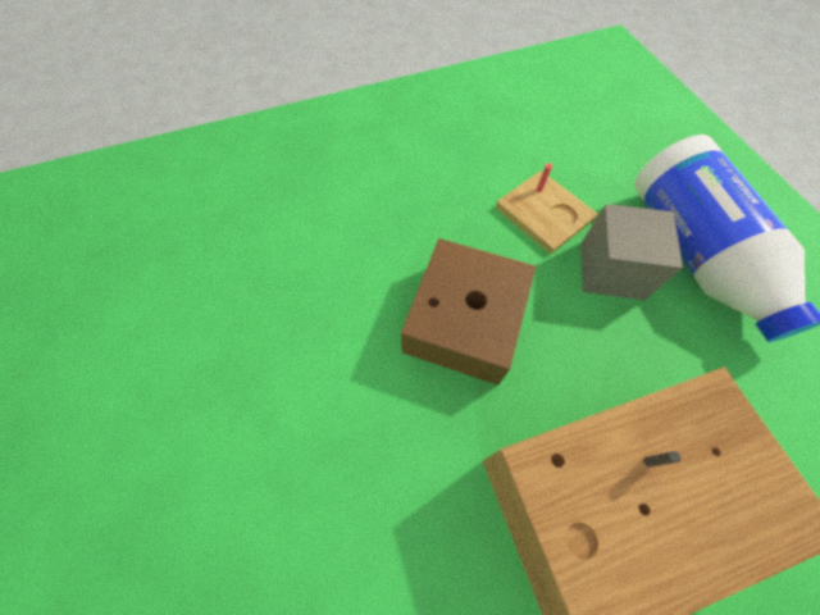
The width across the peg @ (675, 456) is 5 mm.
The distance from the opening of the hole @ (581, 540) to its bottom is 3 mm.
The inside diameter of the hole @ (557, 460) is 7 mm.
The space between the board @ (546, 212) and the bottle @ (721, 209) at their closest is 36 mm.
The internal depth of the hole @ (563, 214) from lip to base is 4 mm.
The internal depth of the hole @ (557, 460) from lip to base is 8 mm.
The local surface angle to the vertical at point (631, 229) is 90°.
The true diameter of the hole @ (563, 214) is 22 mm.
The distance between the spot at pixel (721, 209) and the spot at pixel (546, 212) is 111 mm.
